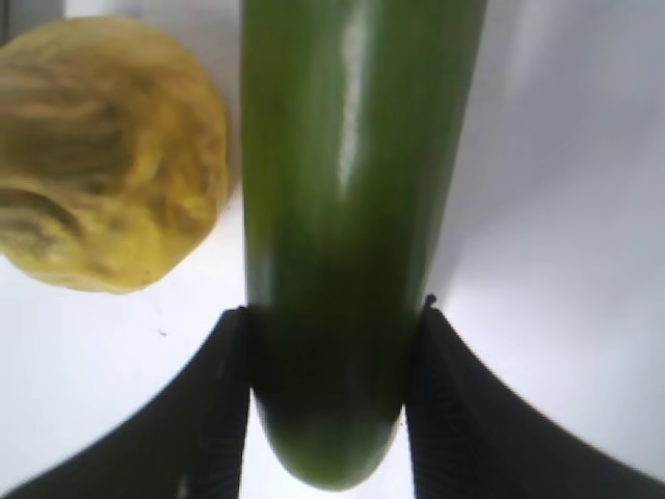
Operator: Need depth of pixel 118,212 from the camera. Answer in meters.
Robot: Pixel 118,212 sits about 0.119 meters away.
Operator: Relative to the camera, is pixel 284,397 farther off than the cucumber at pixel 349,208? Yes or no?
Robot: yes
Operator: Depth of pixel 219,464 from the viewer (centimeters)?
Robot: Depth: 7.7 centimeters.
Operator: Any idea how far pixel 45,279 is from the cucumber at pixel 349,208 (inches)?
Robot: Best guess: 3.5 inches.
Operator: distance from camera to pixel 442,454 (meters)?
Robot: It's about 0.085 meters away.
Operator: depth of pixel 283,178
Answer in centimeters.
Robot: That's 8.8 centimeters.
